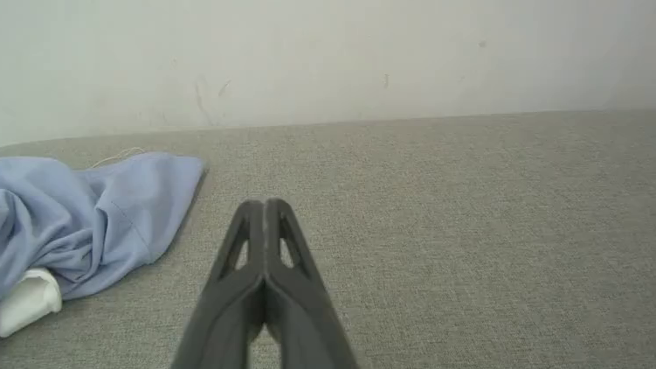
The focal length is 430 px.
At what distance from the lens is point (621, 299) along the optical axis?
284 millimetres

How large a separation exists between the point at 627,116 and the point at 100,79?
2.131 feet

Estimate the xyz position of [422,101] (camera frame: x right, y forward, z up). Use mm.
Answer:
(136, 638, 120)

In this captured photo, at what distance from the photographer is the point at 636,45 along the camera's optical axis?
0.621 metres

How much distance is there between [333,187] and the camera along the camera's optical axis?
1.206ft

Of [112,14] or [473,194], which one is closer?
[473,194]

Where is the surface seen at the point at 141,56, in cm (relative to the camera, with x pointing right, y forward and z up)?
(-24.9, 54.5, 17.1)

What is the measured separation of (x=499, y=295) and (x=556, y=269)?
0.049 metres

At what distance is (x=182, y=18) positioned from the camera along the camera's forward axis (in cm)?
52.1

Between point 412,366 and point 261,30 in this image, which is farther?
point 261,30

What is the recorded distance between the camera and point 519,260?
0.306 m

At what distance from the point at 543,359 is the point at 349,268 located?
118mm

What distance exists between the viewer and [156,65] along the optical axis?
555 millimetres

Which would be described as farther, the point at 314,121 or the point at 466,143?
the point at 314,121

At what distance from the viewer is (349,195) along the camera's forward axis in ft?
1.178

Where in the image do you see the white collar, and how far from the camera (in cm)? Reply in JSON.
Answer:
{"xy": [27, 302], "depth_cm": 24.3}

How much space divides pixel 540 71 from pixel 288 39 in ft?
1.175

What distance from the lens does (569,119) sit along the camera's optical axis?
495 mm
